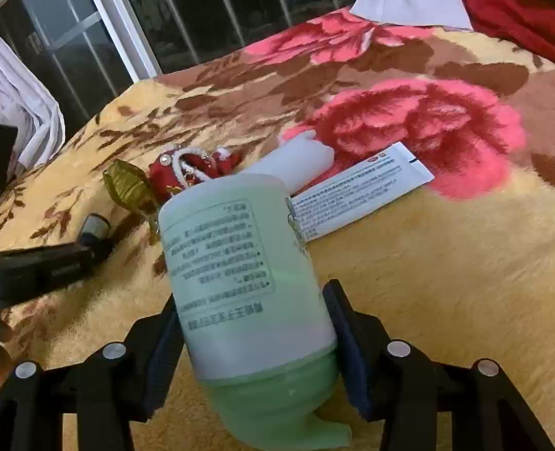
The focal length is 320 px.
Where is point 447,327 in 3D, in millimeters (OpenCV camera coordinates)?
(66, 40, 105)

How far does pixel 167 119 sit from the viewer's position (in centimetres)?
39.2

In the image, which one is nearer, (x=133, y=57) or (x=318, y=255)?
(x=318, y=255)

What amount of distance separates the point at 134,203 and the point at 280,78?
0.869ft

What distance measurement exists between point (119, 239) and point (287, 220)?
0.635ft

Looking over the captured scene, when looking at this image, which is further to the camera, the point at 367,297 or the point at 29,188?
the point at 29,188

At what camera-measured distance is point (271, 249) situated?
85 millimetres

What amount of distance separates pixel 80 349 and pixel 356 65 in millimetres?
387

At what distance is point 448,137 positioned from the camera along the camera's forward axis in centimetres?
19.7

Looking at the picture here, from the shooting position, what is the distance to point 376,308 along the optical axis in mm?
130

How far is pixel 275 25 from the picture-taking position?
565mm

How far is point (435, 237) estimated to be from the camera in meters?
0.149

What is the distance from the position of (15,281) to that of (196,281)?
0.107 metres

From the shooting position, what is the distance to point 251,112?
0.325 metres

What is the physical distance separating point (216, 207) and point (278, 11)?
2.072 ft

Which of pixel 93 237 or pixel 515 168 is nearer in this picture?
pixel 515 168

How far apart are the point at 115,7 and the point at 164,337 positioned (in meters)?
0.578

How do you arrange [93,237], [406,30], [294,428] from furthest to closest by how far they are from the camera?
1. [406,30]
2. [93,237]
3. [294,428]

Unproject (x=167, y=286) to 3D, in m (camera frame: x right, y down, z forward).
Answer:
(-0.068, 0.038, 0.185)

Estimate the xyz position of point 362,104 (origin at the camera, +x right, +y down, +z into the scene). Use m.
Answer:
(0.076, -0.106, 0.257)

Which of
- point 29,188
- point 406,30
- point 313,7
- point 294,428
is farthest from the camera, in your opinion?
point 313,7

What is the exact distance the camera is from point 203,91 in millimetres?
420

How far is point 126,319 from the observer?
0.172 meters
